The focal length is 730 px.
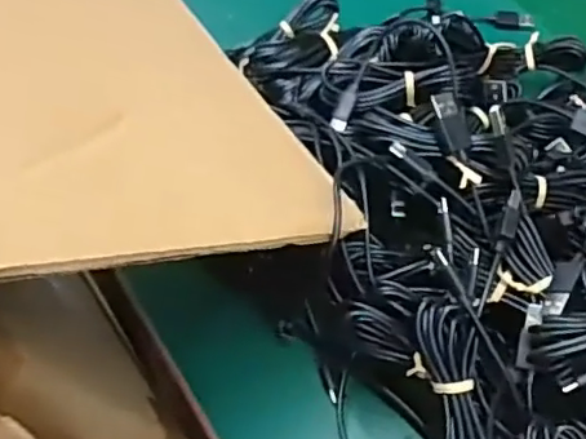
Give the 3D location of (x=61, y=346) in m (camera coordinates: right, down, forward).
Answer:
(-0.094, 0.053, 0.344)

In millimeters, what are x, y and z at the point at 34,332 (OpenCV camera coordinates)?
(-100, 45, 329)

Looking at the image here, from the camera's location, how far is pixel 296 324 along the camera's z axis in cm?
40.7

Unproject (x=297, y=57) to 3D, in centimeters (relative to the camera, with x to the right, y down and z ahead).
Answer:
(0.6, -10.1, 46.2)

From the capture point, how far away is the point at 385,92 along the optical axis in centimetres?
40.8

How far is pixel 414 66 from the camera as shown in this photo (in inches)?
16.58

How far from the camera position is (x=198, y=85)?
353 millimetres

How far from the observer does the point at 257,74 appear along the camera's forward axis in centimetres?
46.4

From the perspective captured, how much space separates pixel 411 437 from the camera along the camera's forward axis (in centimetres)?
38.3

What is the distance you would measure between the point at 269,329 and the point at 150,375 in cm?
6.5

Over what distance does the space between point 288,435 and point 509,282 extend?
0.139 meters

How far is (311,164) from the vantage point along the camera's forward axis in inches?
14.13

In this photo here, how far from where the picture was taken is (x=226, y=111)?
13.94 inches

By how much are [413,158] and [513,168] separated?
5.1 centimetres

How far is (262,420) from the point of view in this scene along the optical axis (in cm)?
39.6

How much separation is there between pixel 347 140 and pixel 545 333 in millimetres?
141
